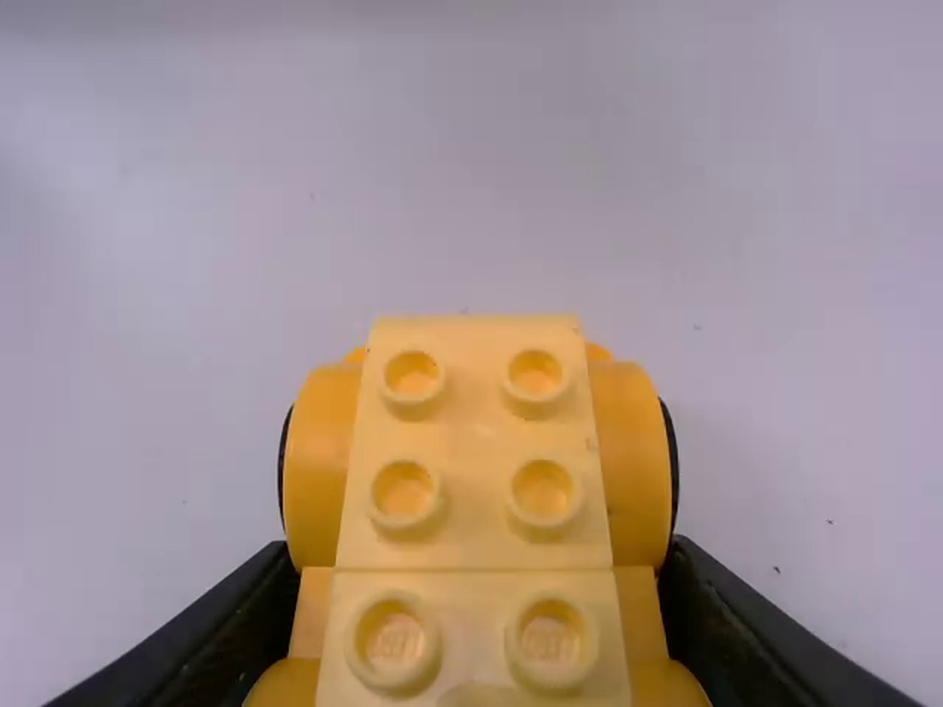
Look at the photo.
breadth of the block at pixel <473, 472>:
1.2 inches.
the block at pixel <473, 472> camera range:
2.7 inches.
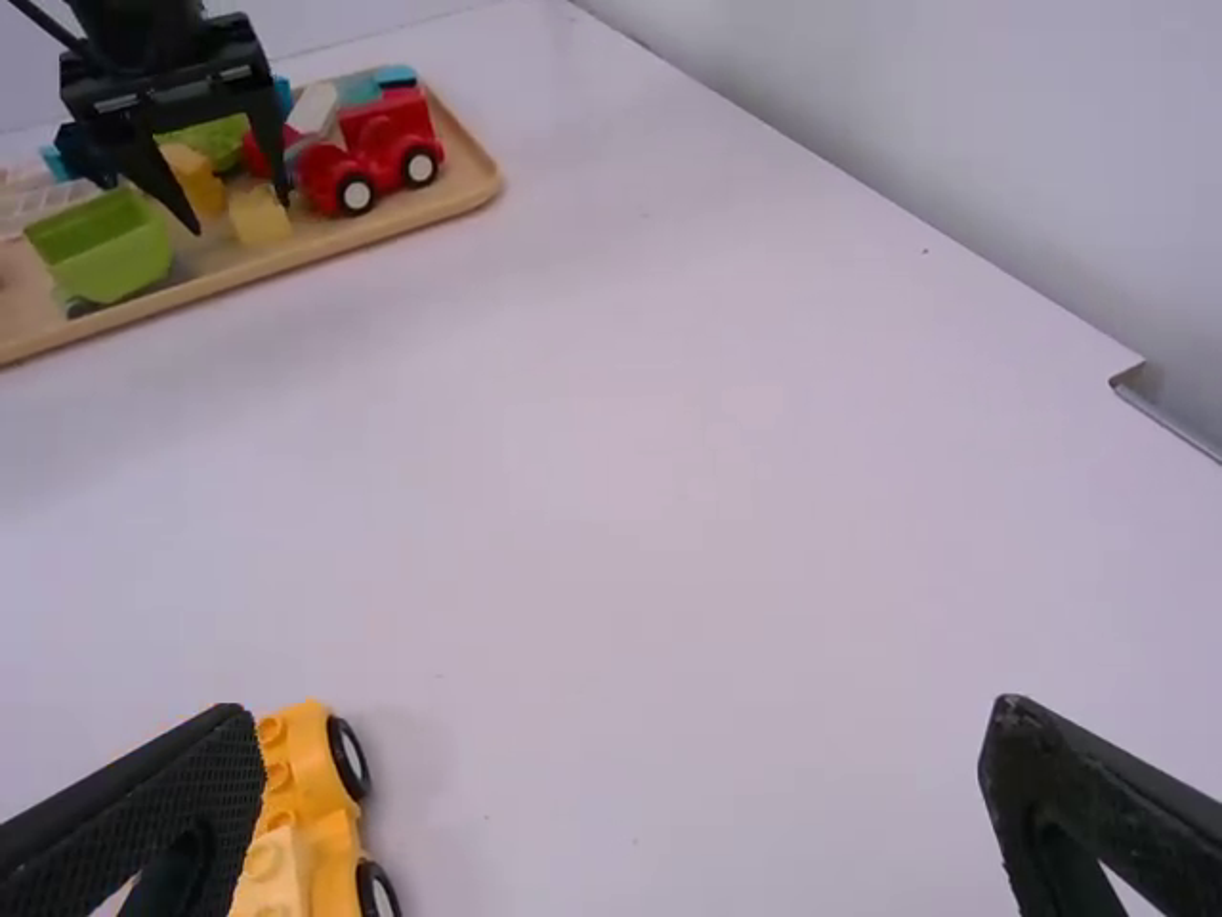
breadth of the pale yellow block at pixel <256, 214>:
1.4 inches.
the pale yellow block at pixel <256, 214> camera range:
18.7 inches.
